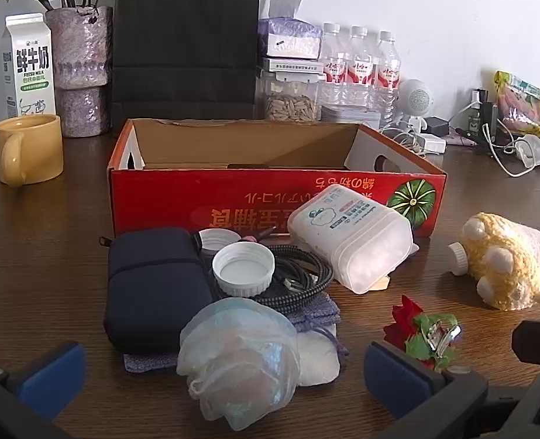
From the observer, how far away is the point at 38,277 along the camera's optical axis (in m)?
0.317

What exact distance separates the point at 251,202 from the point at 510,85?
2.932 ft

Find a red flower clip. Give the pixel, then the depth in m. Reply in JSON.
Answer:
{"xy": [425, 333], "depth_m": 0.242}

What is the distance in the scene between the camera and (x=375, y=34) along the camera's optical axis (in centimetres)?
84.8

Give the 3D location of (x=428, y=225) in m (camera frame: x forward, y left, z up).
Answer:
(0.444, -0.169, -0.005)

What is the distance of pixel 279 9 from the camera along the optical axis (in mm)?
755

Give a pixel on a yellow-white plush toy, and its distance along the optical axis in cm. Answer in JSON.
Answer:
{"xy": [506, 260], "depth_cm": 31.0}

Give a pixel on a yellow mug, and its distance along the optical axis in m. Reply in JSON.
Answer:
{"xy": [28, 150], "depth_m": 0.483}

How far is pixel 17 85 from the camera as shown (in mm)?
604

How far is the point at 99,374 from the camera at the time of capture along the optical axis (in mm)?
234

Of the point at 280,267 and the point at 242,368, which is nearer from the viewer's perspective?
the point at 242,368

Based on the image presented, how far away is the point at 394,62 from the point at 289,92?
0.862 ft

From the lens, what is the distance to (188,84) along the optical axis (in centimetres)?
73.4

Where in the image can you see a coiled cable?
(299,283)

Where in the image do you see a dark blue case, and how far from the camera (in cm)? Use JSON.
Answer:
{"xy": [152, 292], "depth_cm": 26.5}

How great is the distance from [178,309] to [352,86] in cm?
72.1

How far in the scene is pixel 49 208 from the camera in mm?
442

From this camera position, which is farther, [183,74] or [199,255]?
[183,74]

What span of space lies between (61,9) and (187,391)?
674 mm

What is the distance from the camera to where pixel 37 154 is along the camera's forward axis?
0.496 m

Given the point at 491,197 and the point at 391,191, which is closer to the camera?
the point at 391,191

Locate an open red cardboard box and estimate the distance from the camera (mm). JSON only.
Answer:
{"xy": [275, 198], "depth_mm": 389}

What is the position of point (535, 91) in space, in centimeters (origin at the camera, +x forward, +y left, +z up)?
(96.4, -70.7, 34.0)
